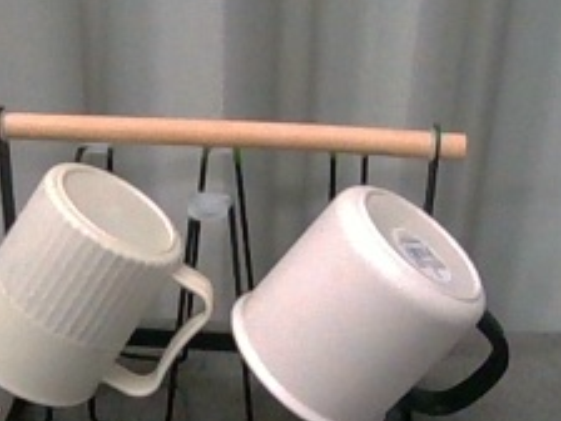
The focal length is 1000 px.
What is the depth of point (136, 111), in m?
0.633
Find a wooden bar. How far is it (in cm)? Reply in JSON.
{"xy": [73, 129], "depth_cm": 51.4}
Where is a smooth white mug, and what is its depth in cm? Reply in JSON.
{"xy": [91, 254], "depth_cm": 44.9}
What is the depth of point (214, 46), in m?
0.591
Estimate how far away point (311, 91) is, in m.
0.646
